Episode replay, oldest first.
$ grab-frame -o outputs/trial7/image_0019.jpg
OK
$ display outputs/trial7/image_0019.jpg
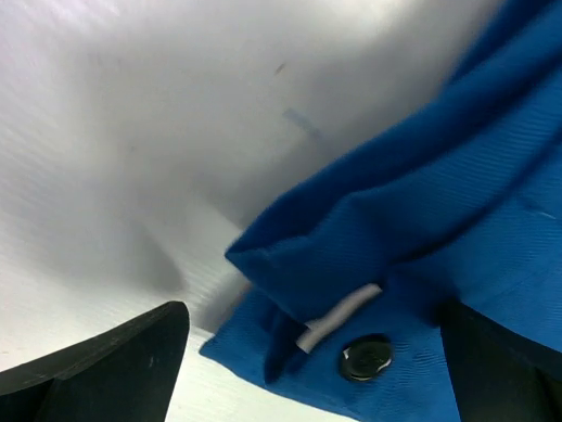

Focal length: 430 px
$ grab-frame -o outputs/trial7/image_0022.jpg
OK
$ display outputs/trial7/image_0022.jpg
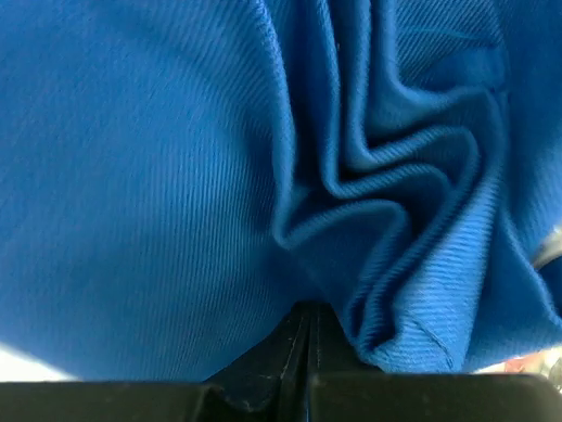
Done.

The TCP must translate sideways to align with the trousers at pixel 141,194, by 45 mm left.
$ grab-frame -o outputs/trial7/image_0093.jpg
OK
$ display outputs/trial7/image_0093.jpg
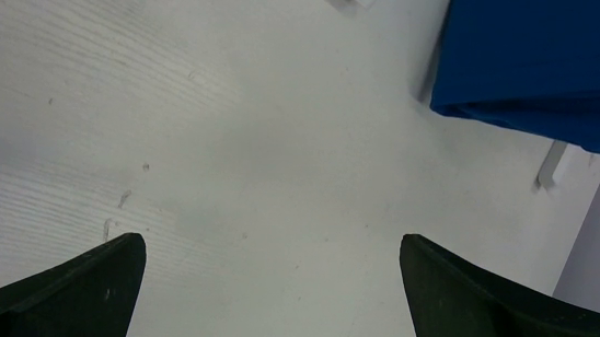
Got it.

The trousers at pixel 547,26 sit 293 mm from the gripper's fingertips.
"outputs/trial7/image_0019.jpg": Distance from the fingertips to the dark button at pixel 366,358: 25 mm.
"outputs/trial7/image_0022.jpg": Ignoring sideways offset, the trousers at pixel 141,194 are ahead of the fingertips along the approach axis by 5 mm.
